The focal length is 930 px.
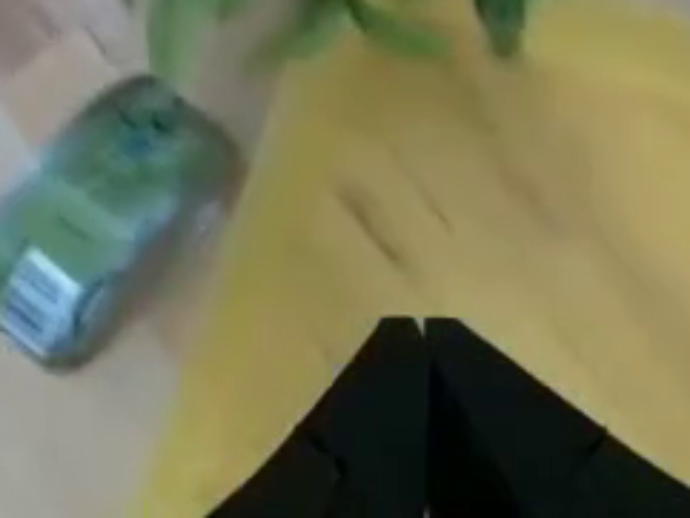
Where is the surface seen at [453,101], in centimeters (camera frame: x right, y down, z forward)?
(3.5, -5.0, 29.5)

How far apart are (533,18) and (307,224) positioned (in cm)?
9.7

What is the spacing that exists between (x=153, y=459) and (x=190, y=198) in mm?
91

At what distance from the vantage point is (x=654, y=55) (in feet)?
0.93

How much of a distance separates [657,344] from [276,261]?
0.12 m

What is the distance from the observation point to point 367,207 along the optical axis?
301 mm

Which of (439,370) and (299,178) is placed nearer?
(439,370)

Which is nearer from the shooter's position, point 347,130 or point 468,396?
point 468,396

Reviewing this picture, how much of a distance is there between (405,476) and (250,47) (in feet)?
0.83

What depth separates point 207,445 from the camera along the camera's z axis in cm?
31.2

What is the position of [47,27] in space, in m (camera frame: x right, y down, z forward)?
(-0.101, -0.079, 0.310)

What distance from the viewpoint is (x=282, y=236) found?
30.6 centimetres

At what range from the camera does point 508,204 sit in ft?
0.97

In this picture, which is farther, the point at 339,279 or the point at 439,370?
the point at 339,279

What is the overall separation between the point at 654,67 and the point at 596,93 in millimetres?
19

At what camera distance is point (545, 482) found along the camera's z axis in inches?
2.67

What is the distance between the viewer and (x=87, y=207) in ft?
0.91

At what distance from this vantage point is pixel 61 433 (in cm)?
31.7

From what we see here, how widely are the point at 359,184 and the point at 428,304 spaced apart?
0.04 m

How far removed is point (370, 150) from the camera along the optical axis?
0.985 ft

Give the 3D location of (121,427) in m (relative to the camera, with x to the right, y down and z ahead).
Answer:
(-0.075, 0.056, 0.315)
